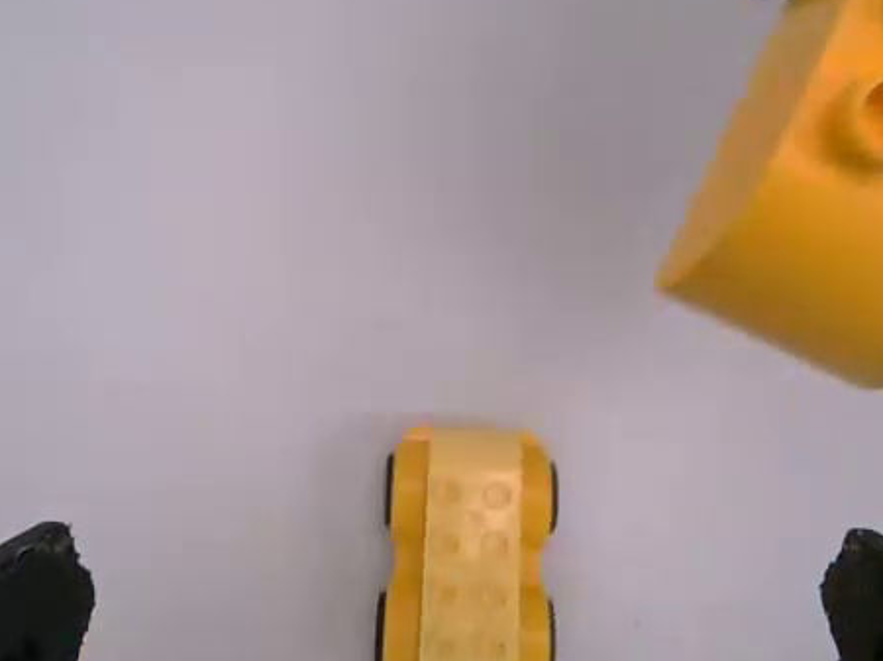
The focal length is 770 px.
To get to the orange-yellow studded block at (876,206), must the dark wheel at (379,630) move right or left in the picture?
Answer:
right
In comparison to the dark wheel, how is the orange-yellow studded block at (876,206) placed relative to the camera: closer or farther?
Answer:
closer
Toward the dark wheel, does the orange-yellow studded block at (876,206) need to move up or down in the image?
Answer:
down
